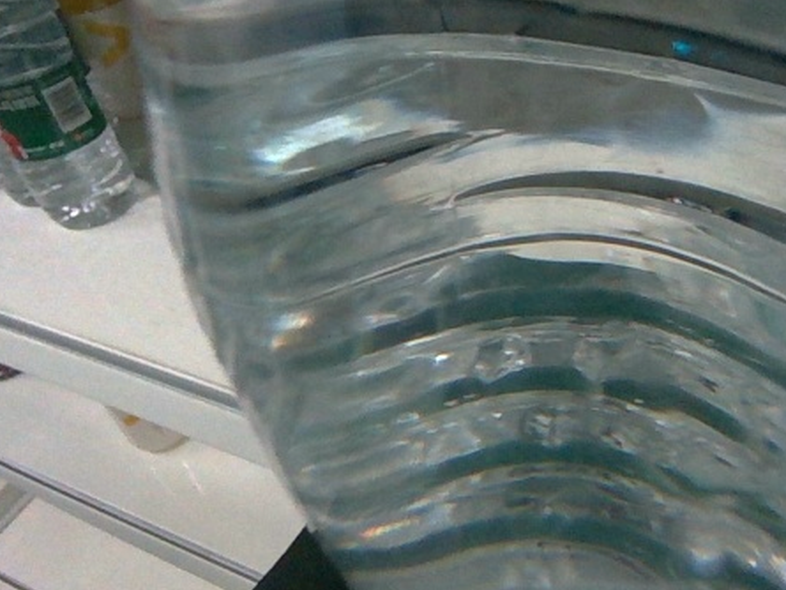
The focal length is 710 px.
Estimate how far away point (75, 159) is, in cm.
44.9
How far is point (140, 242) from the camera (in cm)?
46.8
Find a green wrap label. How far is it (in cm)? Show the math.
Pixel: (48, 115)
Endpoints: (33, 79), (56, 157)
Apparent size = √((56 - 33)² + (157 - 79)²) = 81 px
Real size ≈ 4.9 cm
Distance from the camera = focal length × real size / apparent size = 710 × 4.9 / 81 = 43.0 cm
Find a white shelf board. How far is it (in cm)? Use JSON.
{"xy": [138, 495], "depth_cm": 65.0}
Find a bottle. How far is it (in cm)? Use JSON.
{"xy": [0, 27], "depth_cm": 39.6}
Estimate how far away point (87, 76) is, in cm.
45.9
